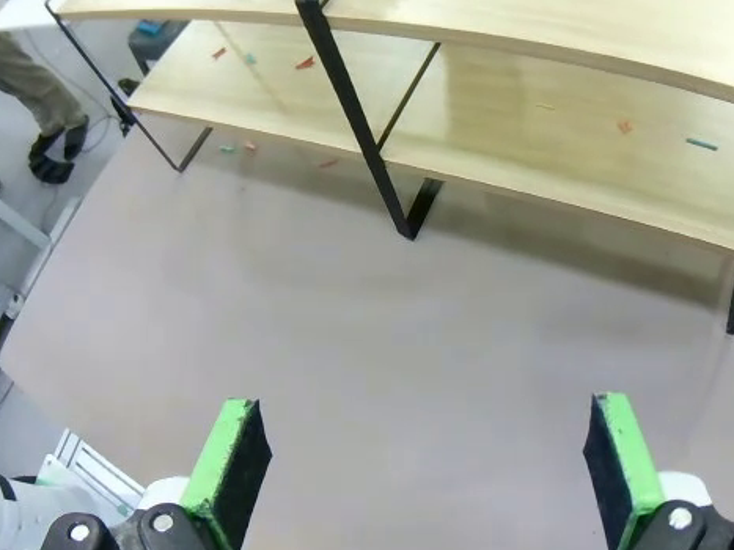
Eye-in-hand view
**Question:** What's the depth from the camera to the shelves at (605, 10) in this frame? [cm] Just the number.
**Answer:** 32.6

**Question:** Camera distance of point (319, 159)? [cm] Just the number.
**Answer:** 78.6

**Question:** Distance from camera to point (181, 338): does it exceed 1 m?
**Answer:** no

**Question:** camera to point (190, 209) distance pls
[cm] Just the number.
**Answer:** 81.6

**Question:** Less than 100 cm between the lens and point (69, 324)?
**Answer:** yes

